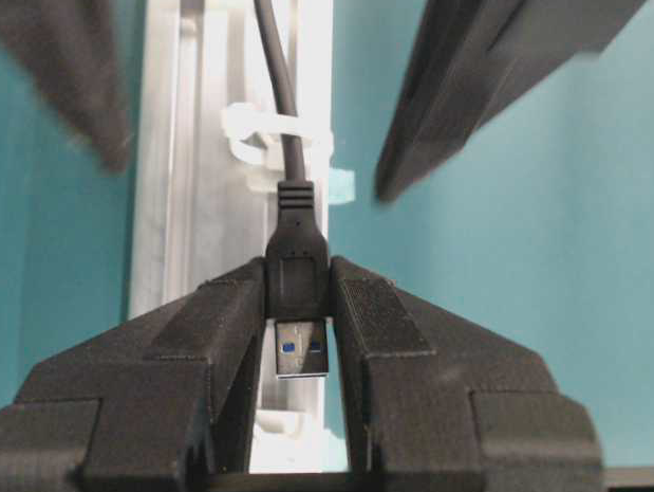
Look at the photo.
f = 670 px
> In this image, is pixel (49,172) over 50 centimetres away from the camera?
No.
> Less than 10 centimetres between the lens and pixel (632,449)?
No.
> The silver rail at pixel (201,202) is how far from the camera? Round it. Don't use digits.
Twenty-one centimetres.
